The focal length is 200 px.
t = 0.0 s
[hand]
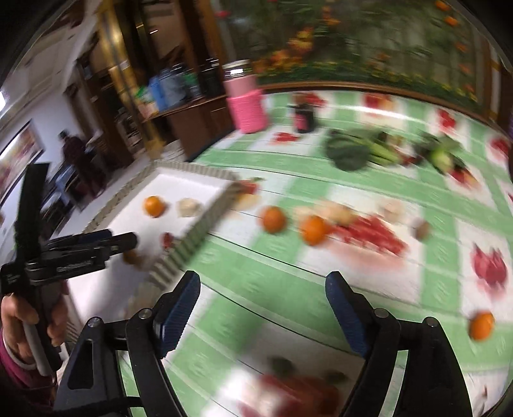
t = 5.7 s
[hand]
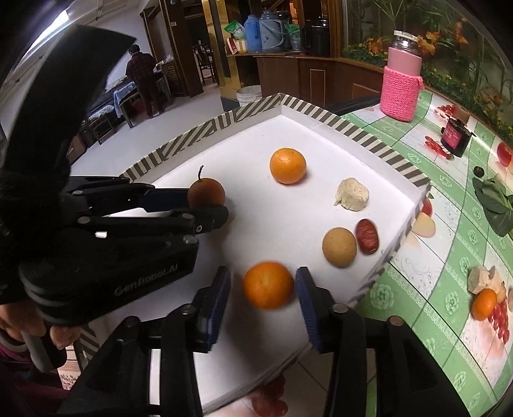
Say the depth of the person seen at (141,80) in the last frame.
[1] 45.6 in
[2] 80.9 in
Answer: [2]
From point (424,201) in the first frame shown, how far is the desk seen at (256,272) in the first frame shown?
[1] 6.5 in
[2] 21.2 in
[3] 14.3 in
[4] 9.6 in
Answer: [4]
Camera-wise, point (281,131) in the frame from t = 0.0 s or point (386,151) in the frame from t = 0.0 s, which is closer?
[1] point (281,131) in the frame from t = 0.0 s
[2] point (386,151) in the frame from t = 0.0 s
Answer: [2]
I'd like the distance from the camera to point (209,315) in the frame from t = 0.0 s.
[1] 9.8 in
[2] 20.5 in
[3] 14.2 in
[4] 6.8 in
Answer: [4]
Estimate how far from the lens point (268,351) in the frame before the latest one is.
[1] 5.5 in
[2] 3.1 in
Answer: [1]
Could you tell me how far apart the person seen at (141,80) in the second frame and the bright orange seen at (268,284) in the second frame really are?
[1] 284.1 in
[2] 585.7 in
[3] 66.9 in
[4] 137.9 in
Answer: [4]
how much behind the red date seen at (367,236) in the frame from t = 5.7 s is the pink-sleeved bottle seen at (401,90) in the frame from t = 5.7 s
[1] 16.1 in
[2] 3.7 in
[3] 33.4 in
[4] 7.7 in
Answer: [2]
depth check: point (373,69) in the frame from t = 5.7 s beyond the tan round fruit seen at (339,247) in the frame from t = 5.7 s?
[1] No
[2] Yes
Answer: [2]
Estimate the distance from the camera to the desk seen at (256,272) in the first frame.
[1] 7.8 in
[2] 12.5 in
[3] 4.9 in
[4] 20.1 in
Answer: [1]
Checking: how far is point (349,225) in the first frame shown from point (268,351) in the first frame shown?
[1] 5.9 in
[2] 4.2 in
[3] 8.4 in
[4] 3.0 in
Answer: [1]
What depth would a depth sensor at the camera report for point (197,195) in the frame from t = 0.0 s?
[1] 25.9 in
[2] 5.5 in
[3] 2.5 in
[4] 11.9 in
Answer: [4]
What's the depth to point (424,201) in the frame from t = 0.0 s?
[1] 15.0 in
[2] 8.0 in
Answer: [2]
